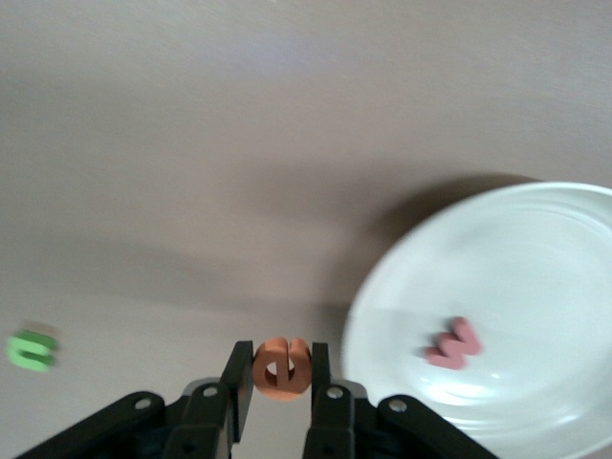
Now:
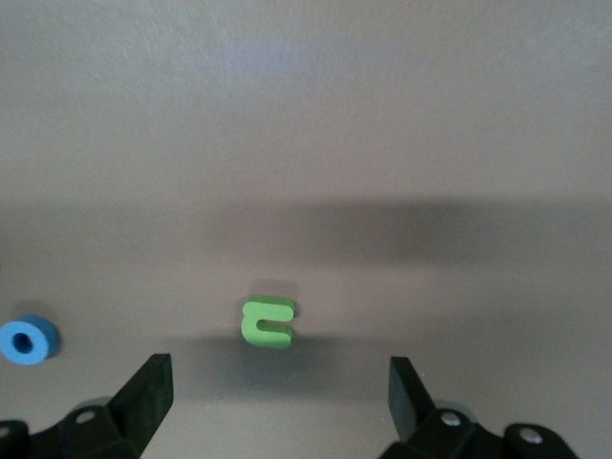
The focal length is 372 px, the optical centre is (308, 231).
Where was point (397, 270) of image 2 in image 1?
[130, 333]
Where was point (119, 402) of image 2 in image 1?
on the gripper
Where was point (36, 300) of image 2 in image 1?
out of view
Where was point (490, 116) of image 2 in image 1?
[197, 248]
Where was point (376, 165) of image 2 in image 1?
[115, 263]
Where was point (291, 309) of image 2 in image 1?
[45, 346]
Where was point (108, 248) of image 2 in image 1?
out of view
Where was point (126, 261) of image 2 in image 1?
out of view
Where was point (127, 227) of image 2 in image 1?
out of view
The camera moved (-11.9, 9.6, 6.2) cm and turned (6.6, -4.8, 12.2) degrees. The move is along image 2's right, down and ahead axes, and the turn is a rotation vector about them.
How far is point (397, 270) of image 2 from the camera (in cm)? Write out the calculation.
Match in image 1: (130, 333)
Lens distortion: small
Corrected for the turn = (130, 333) rotated by (-6.6, 4.8, -12.2) degrees = (190, 409)
Shift in x = 190 - 397 = -207 px
Pixels from centre = 190 - 308 = -118 px
Depth = (focal length * move right - pixels from centre * move ahead) / shift = (372 * (-11.9) - (-118) * 6.2) / (-207) = (-4426.8 - (-731.6)) / (-207) = -3695.2 / (-207) = 17.9 cm
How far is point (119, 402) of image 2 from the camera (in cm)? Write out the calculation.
Match in image 1: it moves with the camera, so can't triangulate
Depth by eye: about 11.5 cm
